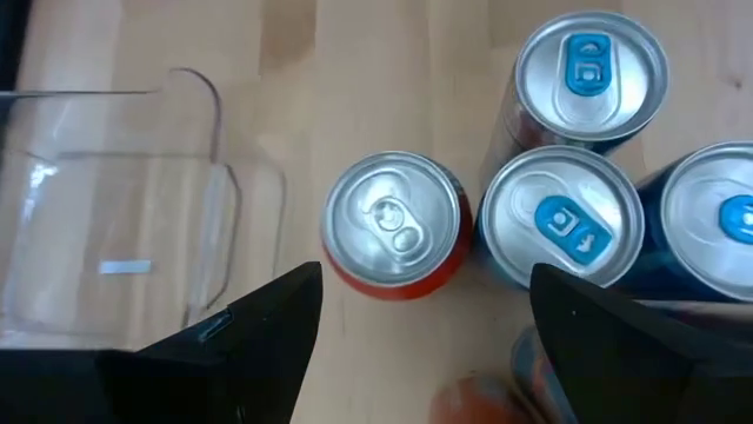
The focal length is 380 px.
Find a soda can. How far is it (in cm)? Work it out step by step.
Position in the image: (694, 260)
Edges: (687, 156), (687, 299)
Size in pixels = 299 - 156 = 143 px
True size ≈ 4.8 cm
Distance from the camera = focal length × true size / size in pixels = 380 × 4.8 / 143 = 12.8 cm
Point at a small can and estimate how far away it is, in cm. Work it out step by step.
Position in the image: (395, 219)
Edges: (321, 226), (471, 226)
Size in pixels = 471 - 321 = 150 px
True size ≈ 5.8 cm
Distance from the camera = focal length × true size / size in pixels = 380 × 5.8 / 150 = 14.7 cm
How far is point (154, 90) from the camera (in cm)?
32.1
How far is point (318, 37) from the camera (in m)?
0.31
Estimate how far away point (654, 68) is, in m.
0.13
